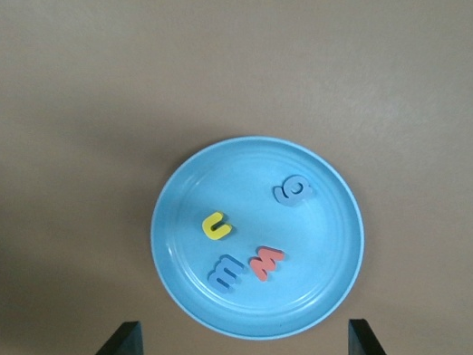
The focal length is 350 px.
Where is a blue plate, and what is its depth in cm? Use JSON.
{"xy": [265, 281], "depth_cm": 34.6}
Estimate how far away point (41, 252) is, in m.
0.36
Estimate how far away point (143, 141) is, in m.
0.34
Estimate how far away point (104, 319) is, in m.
0.38
